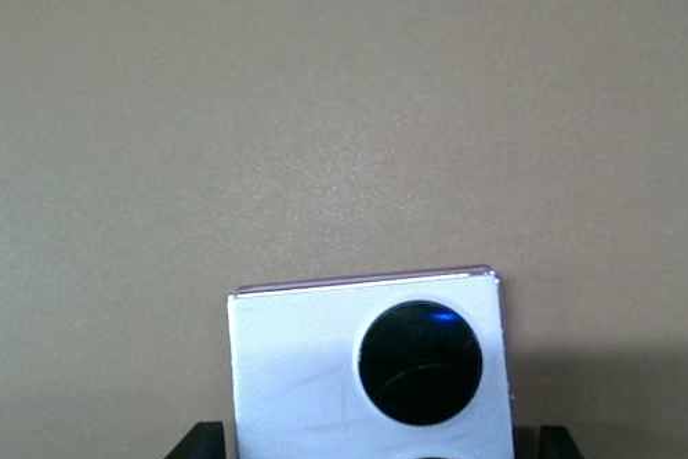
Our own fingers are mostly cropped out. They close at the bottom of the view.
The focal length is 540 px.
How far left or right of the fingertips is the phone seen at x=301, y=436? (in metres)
0.020 meters left.

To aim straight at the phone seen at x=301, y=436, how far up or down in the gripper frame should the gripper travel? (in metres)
0.013 meters up.

